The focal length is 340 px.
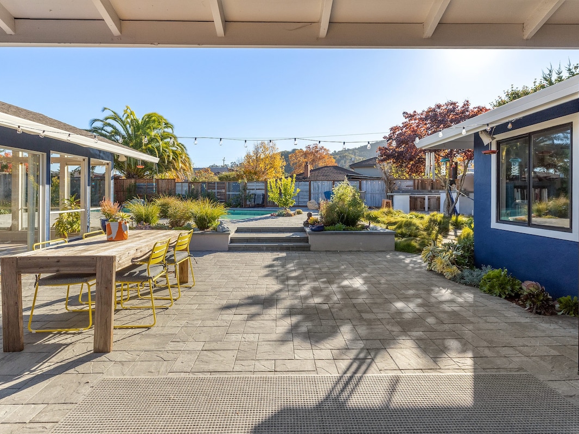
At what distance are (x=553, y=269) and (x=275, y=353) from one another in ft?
11.6

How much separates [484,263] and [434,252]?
82 cm

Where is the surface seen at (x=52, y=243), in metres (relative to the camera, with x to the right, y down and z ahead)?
(-4.68, 0.53, 6.84)

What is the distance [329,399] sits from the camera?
2122 mm

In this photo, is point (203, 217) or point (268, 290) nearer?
point (268, 290)

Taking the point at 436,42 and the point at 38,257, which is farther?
the point at 38,257

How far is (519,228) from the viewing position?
458cm

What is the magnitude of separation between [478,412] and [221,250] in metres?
6.84

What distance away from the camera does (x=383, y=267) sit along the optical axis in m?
6.25

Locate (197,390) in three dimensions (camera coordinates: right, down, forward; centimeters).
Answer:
(-60, 115, 225)

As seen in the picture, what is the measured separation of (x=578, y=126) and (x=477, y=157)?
1.96 metres

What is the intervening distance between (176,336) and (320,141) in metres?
18.8

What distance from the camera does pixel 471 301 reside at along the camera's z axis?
13.7ft

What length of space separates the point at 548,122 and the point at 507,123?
0.64 meters

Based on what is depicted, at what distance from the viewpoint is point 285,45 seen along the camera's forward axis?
216 centimetres

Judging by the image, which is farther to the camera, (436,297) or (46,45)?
(436,297)

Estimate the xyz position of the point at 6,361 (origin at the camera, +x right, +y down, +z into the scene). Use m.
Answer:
(-2.22, 1.13, 2.73)

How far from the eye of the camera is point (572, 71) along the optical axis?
466 inches

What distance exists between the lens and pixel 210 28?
211cm

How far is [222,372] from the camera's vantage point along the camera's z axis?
2.49m

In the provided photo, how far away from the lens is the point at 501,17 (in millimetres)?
2039

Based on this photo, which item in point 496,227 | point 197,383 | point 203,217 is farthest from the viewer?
point 203,217

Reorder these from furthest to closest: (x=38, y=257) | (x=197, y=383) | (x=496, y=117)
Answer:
(x=496, y=117) → (x=38, y=257) → (x=197, y=383)
